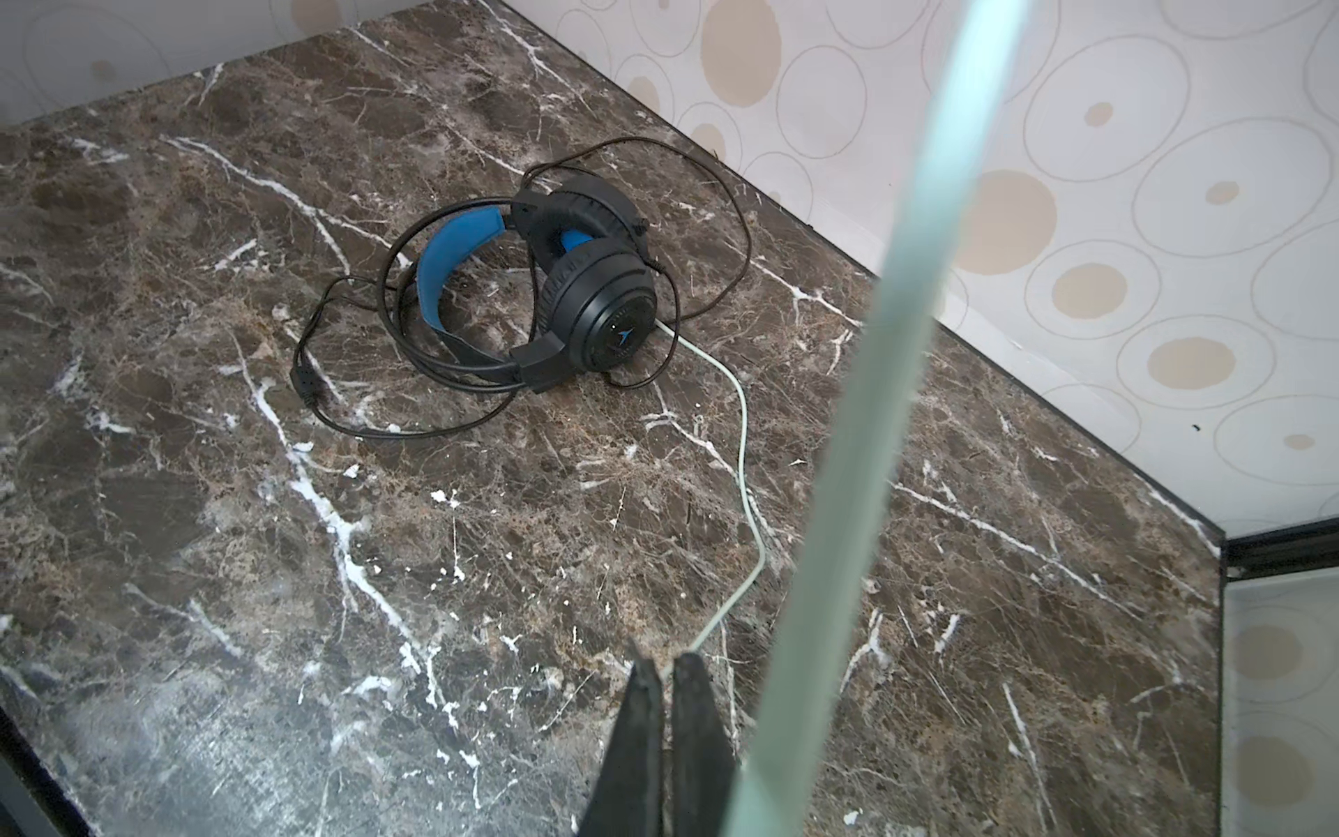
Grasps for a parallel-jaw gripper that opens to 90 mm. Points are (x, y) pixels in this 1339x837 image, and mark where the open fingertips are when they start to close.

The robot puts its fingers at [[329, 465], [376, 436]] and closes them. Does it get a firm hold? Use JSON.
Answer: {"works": false, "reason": "off_balance"}

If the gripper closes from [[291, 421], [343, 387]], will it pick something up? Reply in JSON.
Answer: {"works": true}

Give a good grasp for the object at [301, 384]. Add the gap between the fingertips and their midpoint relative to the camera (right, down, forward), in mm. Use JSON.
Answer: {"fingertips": [[294, 418], [340, 391]], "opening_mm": 34, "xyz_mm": [-264, -6, 352]}

